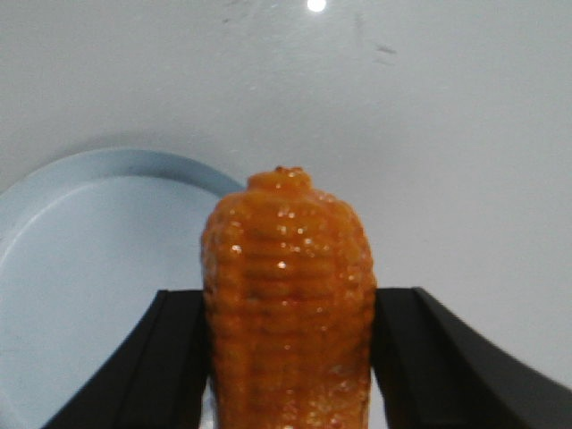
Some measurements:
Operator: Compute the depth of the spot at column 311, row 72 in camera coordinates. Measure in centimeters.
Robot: Approx. 24.3 centimeters
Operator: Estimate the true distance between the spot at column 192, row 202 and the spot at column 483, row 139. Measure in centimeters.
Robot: Approx. 16.5 centimeters
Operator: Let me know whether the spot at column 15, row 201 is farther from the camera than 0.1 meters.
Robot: Yes
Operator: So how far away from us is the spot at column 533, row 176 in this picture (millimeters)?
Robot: Approx. 248 millimeters
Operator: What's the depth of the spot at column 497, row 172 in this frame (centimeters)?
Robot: Approx. 24.7 centimeters
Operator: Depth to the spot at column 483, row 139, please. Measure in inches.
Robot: Approx. 9.7 inches
